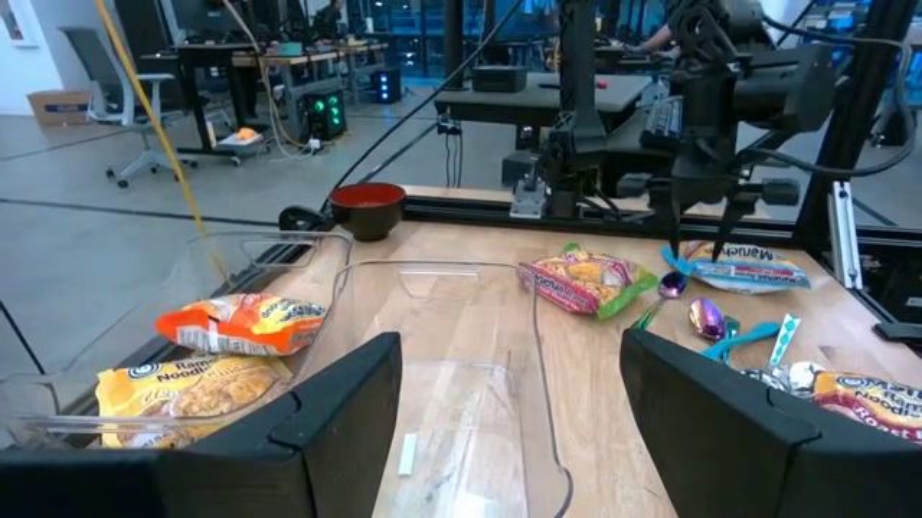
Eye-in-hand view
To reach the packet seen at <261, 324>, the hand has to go left.
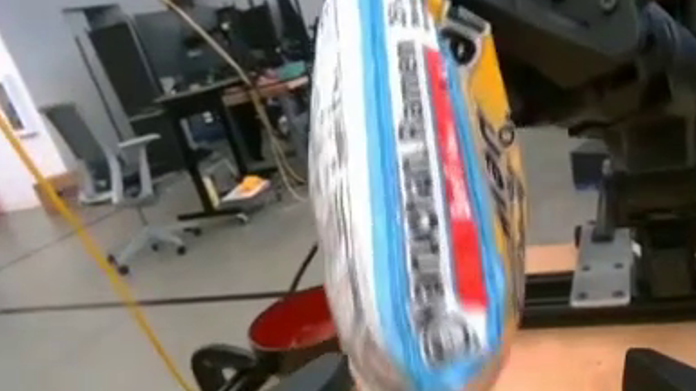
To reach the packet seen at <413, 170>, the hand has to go left.
